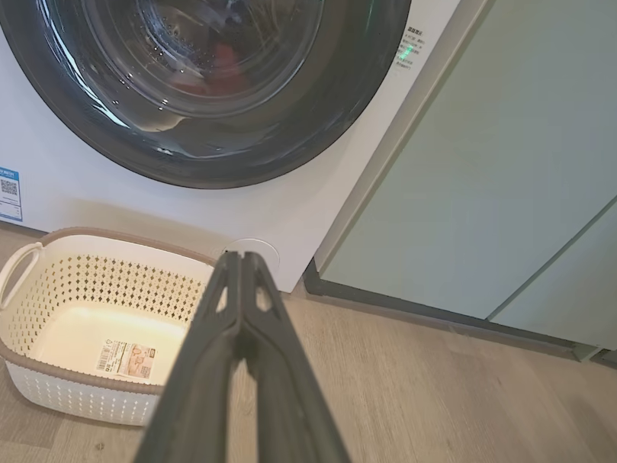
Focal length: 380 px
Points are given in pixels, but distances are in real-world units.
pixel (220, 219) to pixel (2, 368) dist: 0.39 m
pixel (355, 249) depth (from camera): 0.72 m
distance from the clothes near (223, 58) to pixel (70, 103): 0.22 m
